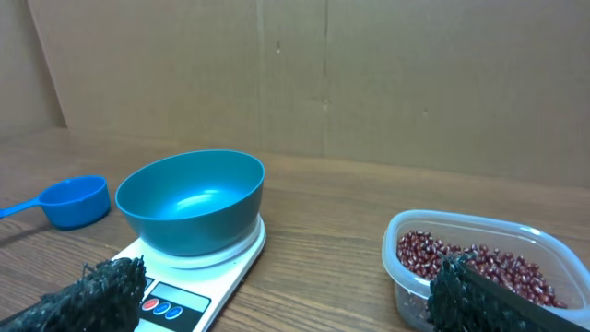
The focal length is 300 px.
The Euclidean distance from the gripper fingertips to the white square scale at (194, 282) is 25.5 cm.
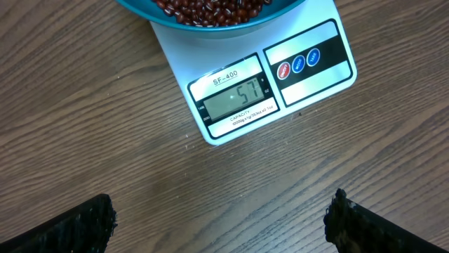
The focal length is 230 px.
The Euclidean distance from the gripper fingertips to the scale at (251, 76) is 13.4 cm.
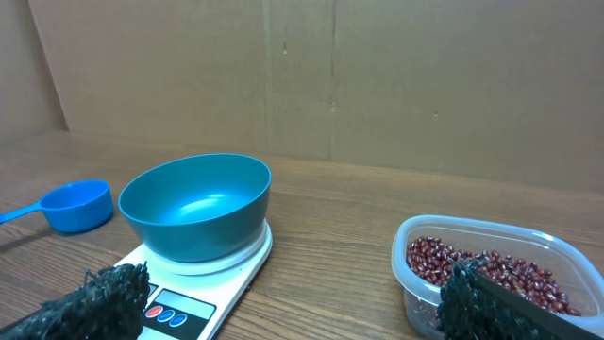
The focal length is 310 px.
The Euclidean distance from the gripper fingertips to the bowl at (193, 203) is 35.7 cm.
